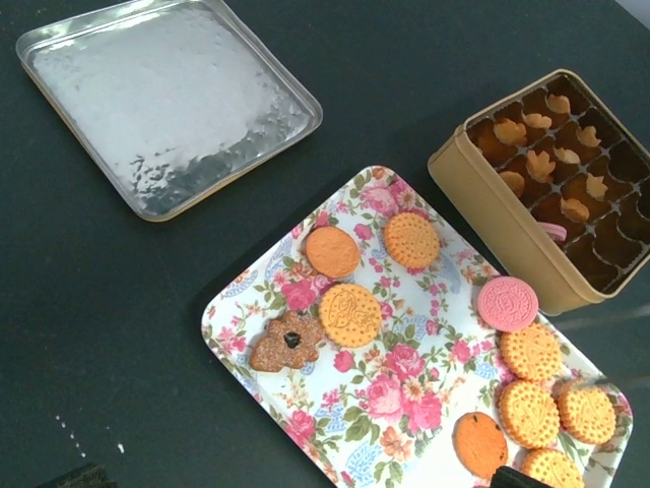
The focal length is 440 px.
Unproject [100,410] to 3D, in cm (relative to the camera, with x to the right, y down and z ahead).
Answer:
(-13.6, 10.0, 25.7)

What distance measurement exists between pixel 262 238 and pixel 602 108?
0.36 meters

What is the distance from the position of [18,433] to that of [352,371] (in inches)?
8.20

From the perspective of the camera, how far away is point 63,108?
12.62 inches

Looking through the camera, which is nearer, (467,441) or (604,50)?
(467,441)

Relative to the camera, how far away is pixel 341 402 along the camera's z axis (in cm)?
30.3

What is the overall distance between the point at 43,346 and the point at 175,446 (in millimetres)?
102

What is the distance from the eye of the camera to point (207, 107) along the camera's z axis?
36.4 centimetres

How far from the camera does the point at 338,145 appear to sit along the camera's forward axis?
0.39 m

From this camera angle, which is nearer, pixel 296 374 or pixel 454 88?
pixel 296 374

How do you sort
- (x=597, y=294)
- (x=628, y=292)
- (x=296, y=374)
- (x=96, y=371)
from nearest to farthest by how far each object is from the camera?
(x=96, y=371), (x=296, y=374), (x=597, y=294), (x=628, y=292)

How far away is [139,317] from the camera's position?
0.932 ft

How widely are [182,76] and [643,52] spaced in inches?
24.49

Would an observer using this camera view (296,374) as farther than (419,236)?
No

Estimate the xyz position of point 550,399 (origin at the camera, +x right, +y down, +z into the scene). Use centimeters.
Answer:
(17.3, 11.9, 34.7)

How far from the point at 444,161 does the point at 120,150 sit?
0.27m

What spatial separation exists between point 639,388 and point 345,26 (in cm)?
43.6

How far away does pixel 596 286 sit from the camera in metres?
0.37

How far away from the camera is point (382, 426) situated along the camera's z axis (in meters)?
0.30

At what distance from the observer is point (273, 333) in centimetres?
29.8

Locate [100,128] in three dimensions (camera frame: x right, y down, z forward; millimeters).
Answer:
(-172, -88, 326)

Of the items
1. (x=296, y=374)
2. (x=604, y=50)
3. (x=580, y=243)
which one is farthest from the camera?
(x=604, y=50)

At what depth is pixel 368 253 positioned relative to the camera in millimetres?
355
